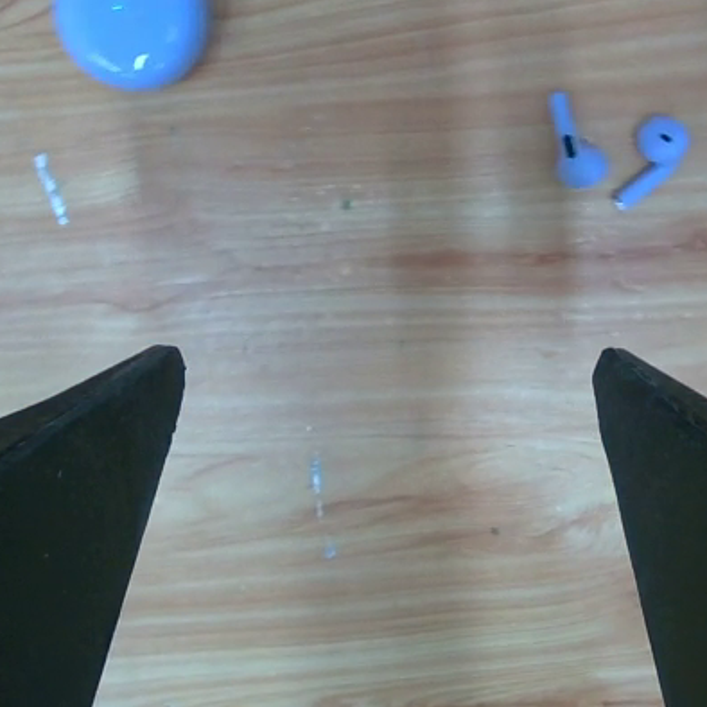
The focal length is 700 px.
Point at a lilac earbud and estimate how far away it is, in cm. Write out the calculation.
Position in the image: (663, 137)
Edge pixels: (641, 197), (671, 116)
Size in the image = sqrt((671 - 641)^2 + (197 - 116)^2) = 86 px
Real size: about 2.8 cm
Depth = focal length * real size / size in the image = 700 * 2.8 / 86 = 22.8 cm
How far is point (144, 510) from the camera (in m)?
0.133
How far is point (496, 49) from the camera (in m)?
0.234
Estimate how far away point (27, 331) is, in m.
0.261
